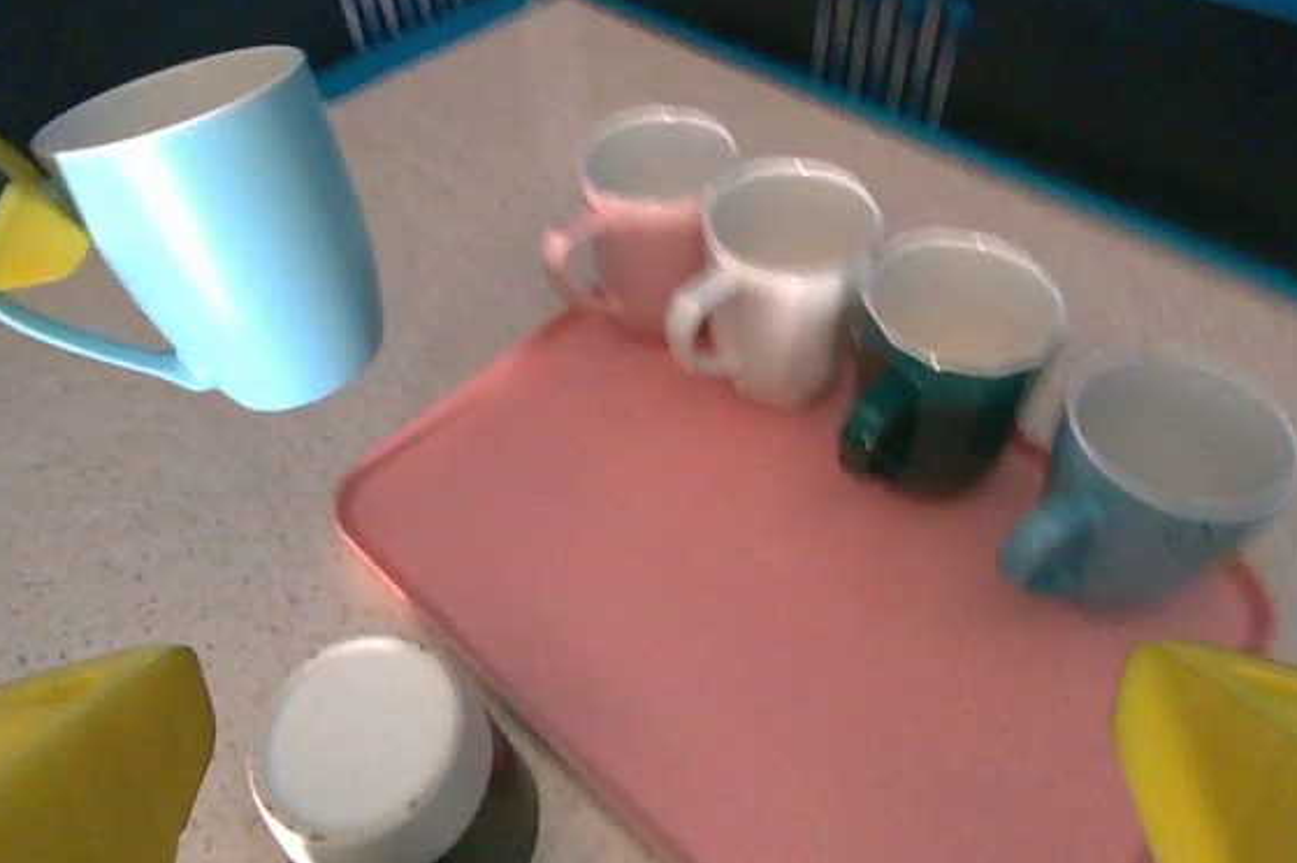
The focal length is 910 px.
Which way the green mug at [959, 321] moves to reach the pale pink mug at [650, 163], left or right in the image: left.
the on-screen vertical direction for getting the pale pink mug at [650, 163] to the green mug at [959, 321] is down
